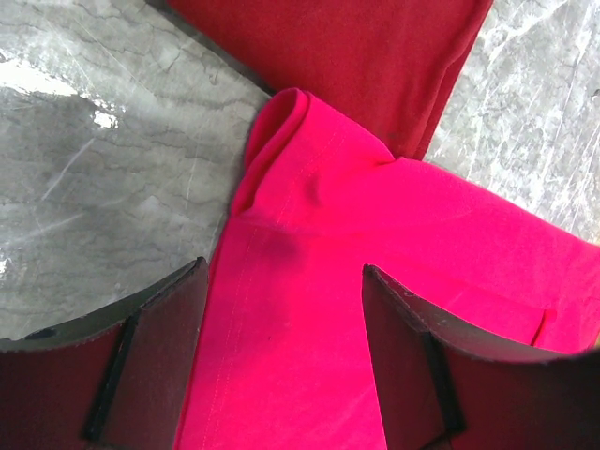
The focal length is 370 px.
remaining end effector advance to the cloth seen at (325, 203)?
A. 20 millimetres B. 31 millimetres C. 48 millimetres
C
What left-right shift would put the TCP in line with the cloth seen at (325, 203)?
19 millimetres right
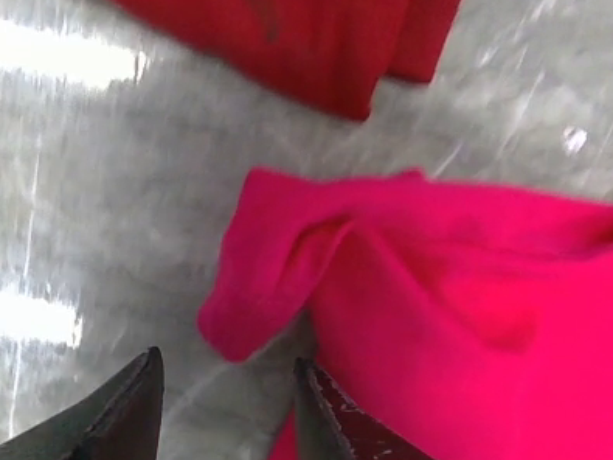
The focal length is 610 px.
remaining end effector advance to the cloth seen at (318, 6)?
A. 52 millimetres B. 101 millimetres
A
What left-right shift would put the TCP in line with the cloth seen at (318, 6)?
20 millimetres right
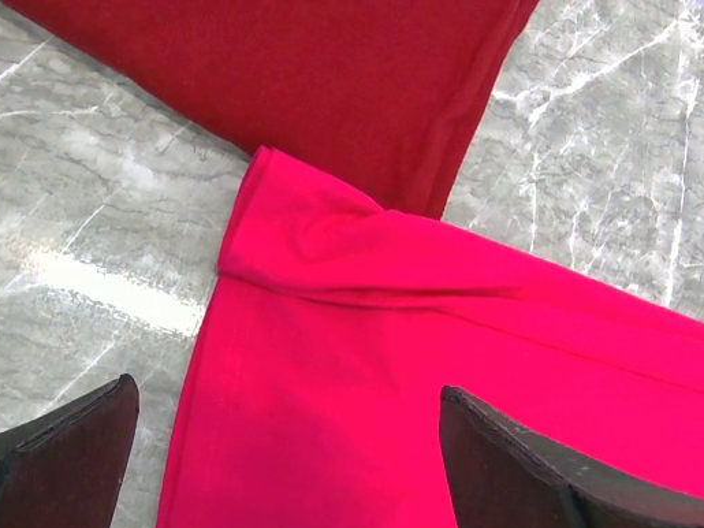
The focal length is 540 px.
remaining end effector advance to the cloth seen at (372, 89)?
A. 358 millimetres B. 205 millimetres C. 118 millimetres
B
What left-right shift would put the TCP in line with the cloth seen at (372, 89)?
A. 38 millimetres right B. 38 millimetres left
A
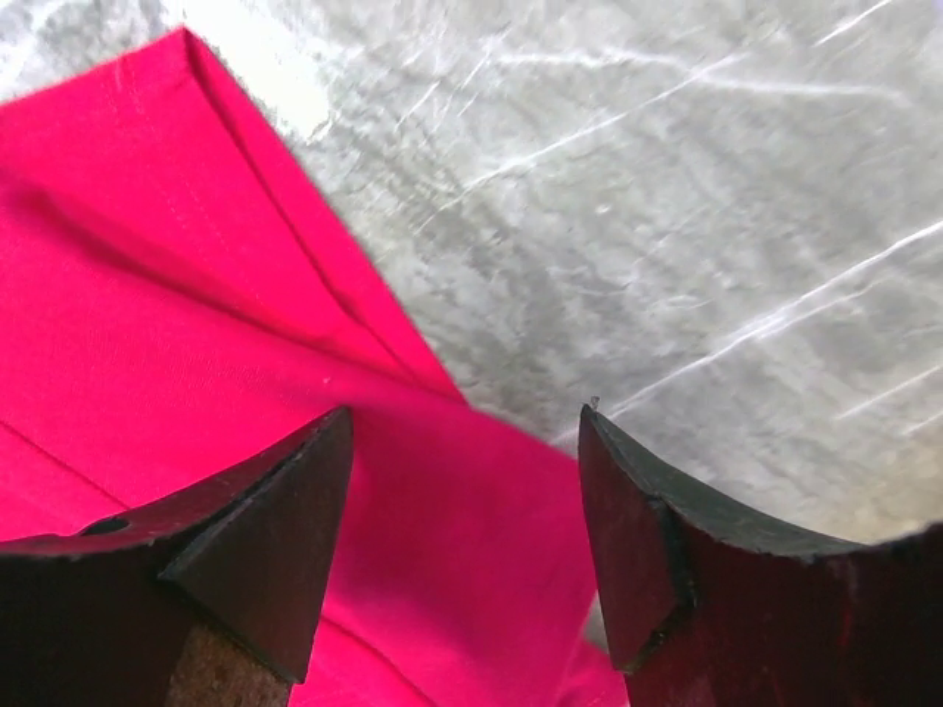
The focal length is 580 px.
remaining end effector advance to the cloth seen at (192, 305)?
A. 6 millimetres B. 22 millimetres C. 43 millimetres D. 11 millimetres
B
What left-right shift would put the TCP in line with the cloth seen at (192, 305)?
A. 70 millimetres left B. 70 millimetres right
A
